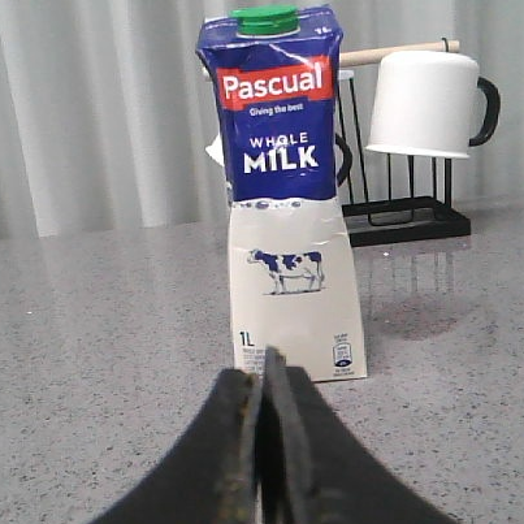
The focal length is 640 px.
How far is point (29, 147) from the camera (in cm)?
75.9
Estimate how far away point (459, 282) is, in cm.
49.9
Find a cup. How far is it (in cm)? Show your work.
Location: (424, 96)
Edge pixels: (431, 155), (439, 52)
Size in pixels = √((439 - 431)² + (155 - 52)²) = 103 px
True size ≈ 8.6 cm
Depth = focal length · true size / size in pixels = 640 · 8.6 / 103 = 53.4 cm
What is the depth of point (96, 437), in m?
0.330
